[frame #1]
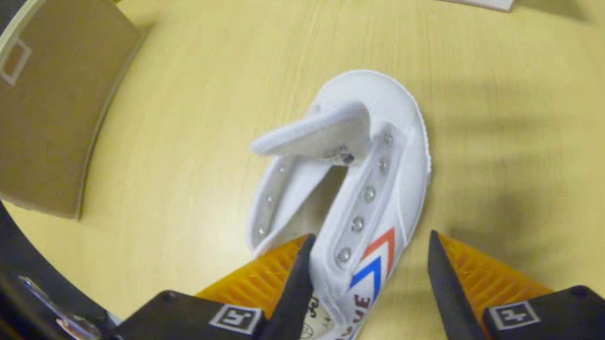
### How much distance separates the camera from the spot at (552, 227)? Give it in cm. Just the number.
16.4

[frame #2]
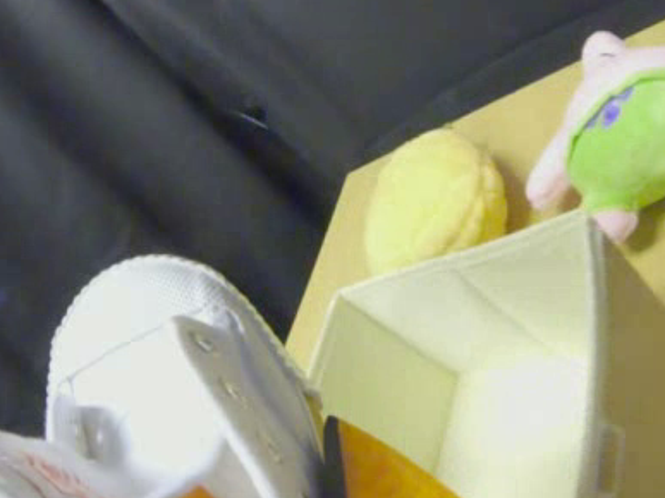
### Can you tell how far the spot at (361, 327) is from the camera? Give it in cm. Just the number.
39.2

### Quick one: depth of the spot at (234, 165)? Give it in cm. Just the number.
97.2

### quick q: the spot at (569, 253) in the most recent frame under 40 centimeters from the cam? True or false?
True.

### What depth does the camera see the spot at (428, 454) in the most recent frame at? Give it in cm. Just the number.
40.2

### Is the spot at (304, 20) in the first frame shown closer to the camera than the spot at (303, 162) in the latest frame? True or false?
True.

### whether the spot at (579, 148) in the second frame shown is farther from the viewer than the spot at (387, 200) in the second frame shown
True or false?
False.

